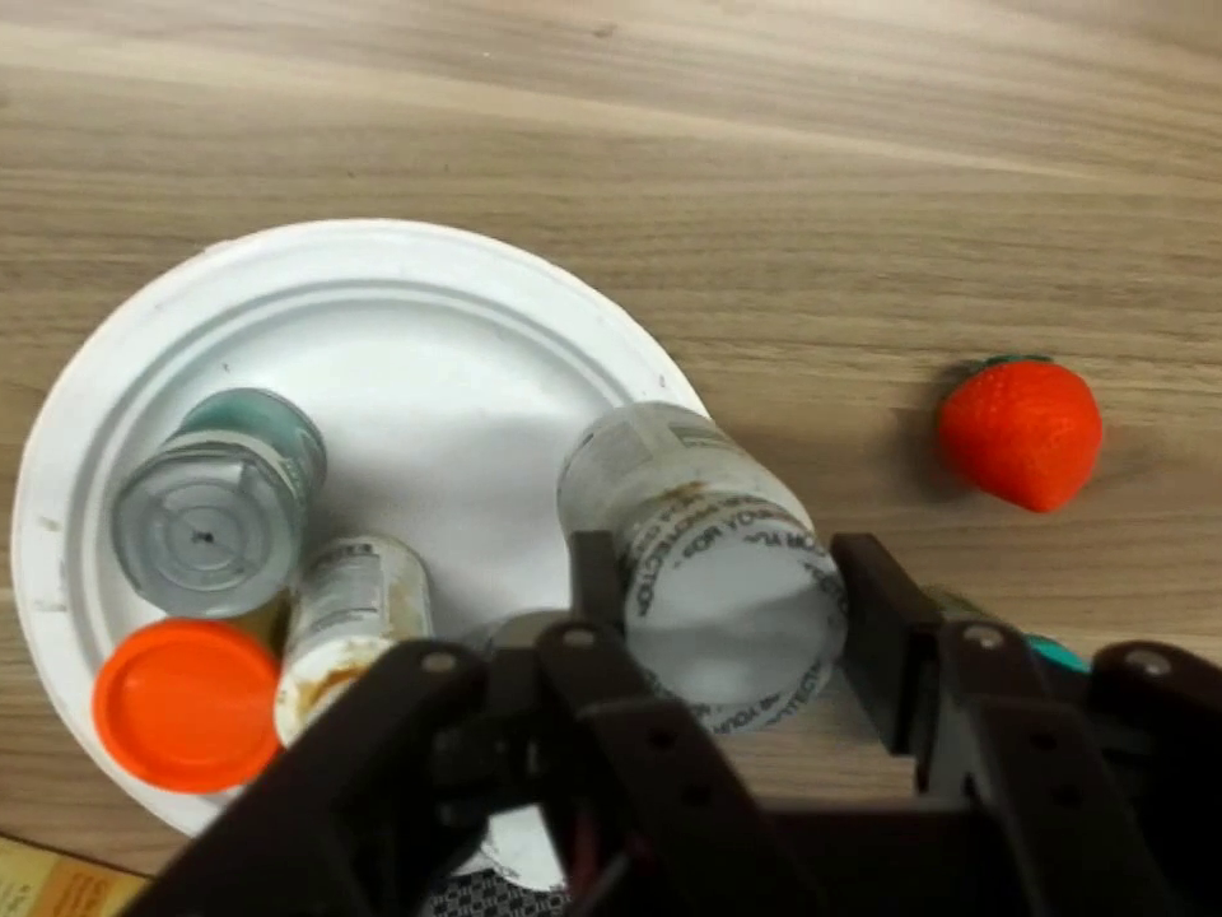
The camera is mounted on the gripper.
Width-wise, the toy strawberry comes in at 4.5 cm.
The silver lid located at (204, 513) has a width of 4.3 cm.
